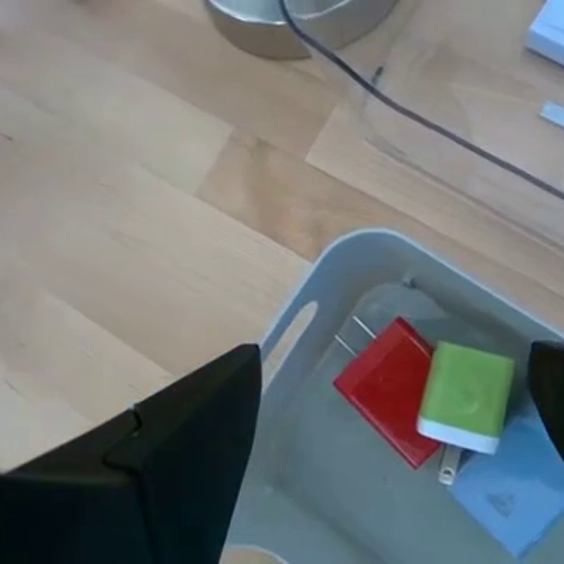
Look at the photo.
Distance from the claw tips to the green-white at pixel (464, 390) is estimated at 9.7 cm.
You point straight at the blue block at pixel (513, 494) after moving 5.8 cm right and 10.7 cm down.
With the gripper as reference, the grey tray at pixel (323, 298) sits to the left.
The gripper's remaining advance to be level with the blue block at pixel (513, 494) is 7.6 cm.
